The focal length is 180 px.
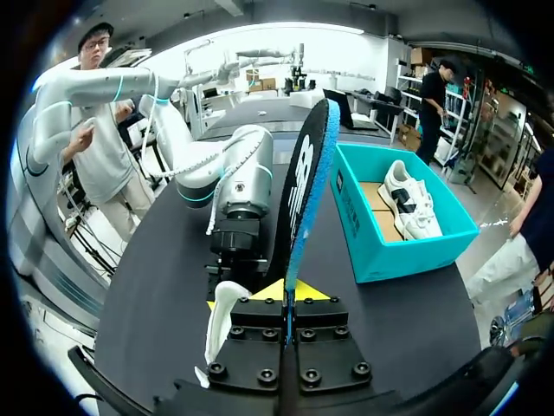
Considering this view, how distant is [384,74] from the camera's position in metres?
2.932

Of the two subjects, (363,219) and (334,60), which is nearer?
(363,219)

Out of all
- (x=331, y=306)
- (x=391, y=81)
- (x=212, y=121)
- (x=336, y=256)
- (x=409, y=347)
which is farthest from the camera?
(x=391, y=81)

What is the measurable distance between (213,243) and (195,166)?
15.6 centimetres

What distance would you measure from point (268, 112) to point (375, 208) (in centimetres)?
134.4

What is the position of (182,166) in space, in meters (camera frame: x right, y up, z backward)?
(-0.206, 0.089, -0.294)

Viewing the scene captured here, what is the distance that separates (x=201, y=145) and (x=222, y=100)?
4215mm

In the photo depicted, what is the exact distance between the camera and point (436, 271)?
334 millimetres

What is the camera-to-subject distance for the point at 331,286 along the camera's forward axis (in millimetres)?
340

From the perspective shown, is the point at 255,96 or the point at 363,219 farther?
the point at 255,96

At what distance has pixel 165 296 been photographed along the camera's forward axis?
30.6cm

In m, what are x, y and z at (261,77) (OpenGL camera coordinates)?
(-0.657, 3.093, -3.267)

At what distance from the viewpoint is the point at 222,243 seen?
0.776 ft

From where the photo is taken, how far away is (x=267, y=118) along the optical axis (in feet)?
4.104

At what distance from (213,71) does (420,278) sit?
1.912m

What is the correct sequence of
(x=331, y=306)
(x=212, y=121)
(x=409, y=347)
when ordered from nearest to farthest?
(x=331, y=306) < (x=409, y=347) < (x=212, y=121)

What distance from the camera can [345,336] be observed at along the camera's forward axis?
0.063 metres

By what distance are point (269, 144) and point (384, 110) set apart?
322.1 centimetres

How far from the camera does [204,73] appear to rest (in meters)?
1.138

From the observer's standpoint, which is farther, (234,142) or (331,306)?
(234,142)

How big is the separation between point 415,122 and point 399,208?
4083 mm

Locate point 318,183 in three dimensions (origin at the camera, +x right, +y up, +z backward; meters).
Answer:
(0.012, 0.014, -0.081)

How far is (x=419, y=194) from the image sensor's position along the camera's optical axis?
15.43 inches
